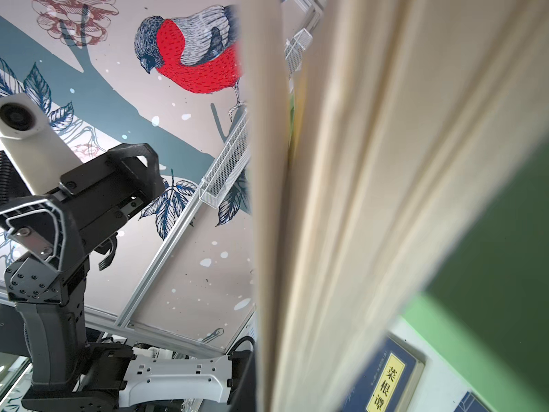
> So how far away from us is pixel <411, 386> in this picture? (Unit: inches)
Roughly 13 in from the viewpoint.
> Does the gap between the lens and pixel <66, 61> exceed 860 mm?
no
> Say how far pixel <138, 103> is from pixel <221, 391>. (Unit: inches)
Roughly 25 in.
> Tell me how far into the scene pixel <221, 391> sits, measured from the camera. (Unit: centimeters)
It's roughly 46 cm from the lens.
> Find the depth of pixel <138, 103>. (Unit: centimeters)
It's 59 cm away.
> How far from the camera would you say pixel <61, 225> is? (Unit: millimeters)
Somewhere near 181 mm.
